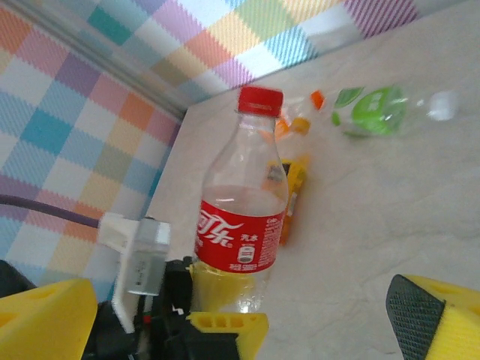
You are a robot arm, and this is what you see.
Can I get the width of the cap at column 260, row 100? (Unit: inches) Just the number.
0.7
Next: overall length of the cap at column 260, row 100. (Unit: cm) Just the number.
2.9
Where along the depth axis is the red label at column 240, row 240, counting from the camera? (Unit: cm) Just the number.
19.8
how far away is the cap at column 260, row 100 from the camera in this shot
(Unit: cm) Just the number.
19.1
